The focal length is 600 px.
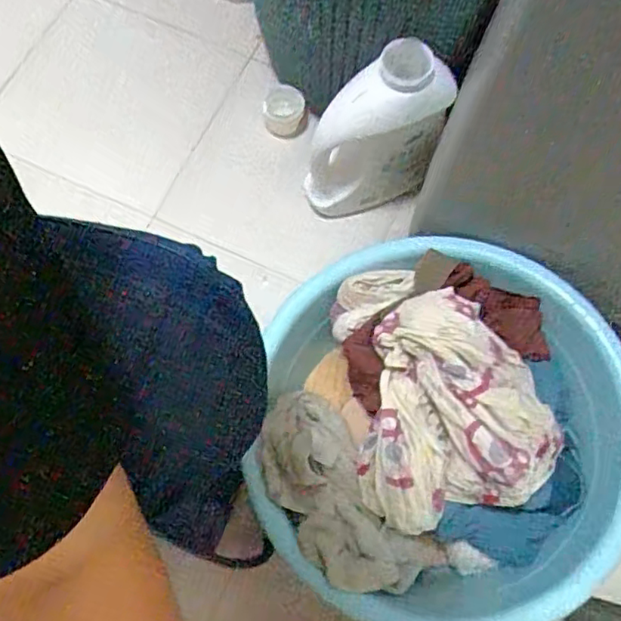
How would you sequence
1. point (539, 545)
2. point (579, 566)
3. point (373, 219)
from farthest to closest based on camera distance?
point (373, 219)
point (539, 545)
point (579, 566)

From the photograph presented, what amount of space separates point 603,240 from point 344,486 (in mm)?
386

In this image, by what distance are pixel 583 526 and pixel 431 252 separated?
0.303 metres

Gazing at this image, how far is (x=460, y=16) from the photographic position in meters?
0.630

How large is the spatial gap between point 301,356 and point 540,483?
11.45 inches

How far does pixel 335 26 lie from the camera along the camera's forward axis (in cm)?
77.6

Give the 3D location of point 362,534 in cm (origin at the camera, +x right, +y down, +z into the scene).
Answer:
(4.8, 20.7, 55.1)

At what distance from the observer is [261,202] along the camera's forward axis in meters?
0.924

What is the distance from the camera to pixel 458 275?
61.3 centimetres

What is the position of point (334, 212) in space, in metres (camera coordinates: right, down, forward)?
(0.032, -0.134, 0.814)

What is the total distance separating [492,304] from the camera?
643mm

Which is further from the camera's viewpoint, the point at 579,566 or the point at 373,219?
the point at 373,219

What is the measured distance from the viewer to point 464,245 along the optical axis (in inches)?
24.93

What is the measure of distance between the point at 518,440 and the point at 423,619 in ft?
0.577

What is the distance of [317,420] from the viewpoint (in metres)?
0.589

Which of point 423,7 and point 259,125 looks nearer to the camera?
point 423,7

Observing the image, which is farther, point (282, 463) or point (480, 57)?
point (480, 57)

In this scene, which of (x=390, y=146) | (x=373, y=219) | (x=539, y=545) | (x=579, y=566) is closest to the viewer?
(x=579, y=566)

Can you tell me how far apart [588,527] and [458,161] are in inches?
17.06

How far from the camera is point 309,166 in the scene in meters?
0.787

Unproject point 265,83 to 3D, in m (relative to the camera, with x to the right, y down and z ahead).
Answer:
(-0.064, -0.325, 0.854)

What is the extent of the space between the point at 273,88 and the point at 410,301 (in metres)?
0.431

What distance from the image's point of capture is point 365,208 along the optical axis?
2.703 ft
